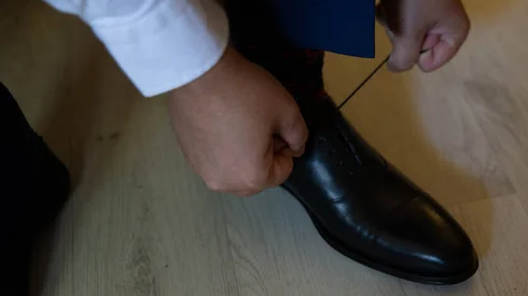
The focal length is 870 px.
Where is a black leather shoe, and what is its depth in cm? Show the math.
Position in the image: (374, 205)
Edge pixels: (301, 108), (456, 282)
Span in pixels = √((456 − 301)² + (282 − 108)²) = 233 px
Physical span ≈ 21.0 cm
Distance = focal length × physical span ÷ span in pixels = 870 × 21.0 ÷ 233 = 78.4 cm
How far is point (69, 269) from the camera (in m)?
0.82
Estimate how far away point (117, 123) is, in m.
0.93
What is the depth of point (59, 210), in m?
0.86
